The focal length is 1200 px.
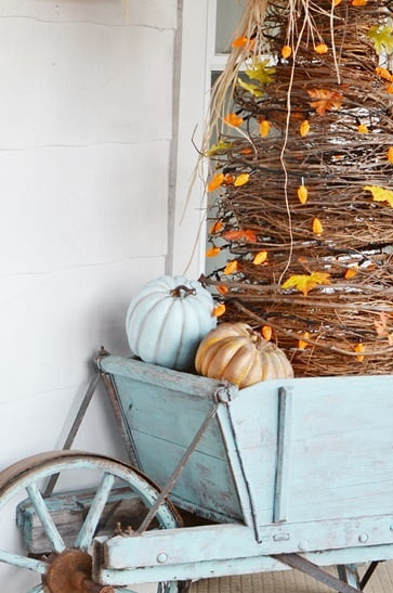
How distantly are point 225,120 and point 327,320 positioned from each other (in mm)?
505

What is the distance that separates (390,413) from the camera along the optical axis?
2621 mm

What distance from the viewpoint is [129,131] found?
115 inches

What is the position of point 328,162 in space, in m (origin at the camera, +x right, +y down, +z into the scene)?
(0.29, -0.30, 2.66)

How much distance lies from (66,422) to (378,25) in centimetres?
118

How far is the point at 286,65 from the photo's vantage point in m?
2.70

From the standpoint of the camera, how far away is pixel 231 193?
2773 millimetres

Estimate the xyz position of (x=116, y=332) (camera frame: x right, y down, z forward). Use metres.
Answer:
(-0.20, 0.09, 2.96)

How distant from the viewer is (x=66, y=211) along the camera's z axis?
281 centimetres

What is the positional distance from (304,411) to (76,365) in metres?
0.62

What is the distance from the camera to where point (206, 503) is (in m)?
2.73

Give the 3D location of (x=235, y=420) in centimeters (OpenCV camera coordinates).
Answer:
(8, 25, 249)

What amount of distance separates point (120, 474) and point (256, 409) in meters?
0.38

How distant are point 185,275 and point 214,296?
243 millimetres

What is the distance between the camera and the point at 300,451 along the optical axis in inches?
101

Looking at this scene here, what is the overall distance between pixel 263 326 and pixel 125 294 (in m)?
0.43

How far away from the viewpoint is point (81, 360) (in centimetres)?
289

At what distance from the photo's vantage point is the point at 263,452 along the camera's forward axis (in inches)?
100
